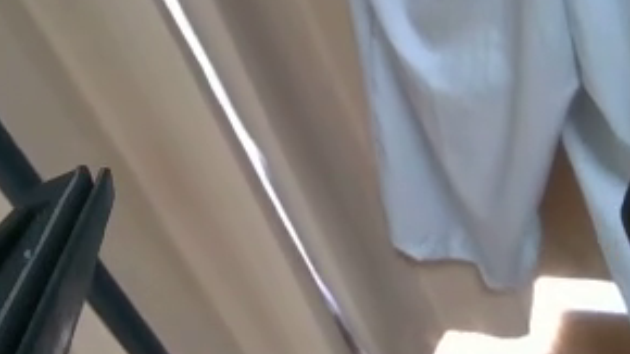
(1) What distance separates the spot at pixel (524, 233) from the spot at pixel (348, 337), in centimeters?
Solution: 24.3
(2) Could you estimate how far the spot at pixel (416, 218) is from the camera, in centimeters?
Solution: 71.5
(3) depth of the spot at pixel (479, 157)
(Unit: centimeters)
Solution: 59.4
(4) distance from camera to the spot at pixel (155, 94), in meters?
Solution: 0.600
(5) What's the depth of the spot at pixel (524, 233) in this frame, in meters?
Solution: 0.656
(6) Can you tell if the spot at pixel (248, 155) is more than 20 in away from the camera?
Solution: Yep.
